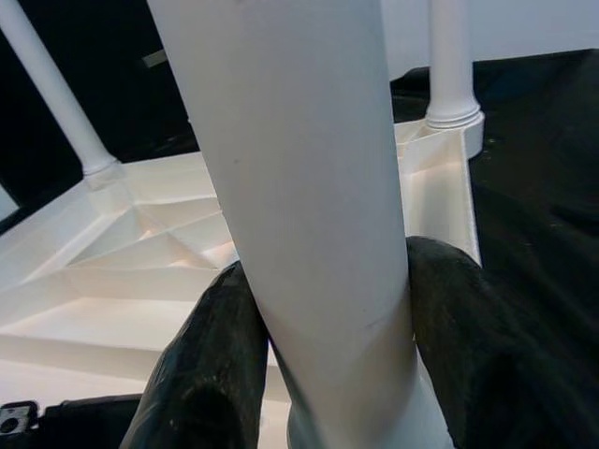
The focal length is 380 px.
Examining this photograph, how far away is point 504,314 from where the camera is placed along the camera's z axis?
0.198ft

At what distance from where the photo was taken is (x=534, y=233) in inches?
10.98

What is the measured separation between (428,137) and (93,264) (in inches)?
12.87

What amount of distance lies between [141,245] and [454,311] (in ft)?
1.034

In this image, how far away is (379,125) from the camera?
2.60 inches

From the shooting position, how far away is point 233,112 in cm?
6.0

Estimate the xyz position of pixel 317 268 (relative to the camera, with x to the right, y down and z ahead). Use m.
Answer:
(0.003, 0.009, 0.067)

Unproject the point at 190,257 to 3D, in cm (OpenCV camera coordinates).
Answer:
(-9.4, 3.2, 32.2)

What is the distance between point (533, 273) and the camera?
24.5 cm

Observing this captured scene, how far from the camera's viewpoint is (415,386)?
0.085 meters

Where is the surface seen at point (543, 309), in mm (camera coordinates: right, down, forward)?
(141, 52, 219)

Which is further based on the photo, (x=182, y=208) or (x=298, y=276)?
(x=182, y=208)

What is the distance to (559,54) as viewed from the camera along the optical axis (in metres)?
0.528

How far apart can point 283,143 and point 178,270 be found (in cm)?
26.0

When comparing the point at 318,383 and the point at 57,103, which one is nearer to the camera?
the point at 318,383

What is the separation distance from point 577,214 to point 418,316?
280mm

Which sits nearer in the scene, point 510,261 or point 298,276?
point 298,276

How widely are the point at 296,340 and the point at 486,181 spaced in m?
0.335

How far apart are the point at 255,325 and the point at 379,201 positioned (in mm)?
34

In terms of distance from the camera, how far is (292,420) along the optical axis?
92mm

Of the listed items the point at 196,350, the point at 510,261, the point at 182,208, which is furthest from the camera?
the point at 182,208

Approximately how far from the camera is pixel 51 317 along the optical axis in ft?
0.944

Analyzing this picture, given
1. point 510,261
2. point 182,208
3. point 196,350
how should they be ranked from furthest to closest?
point 182,208 > point 510,261 > point 196,350
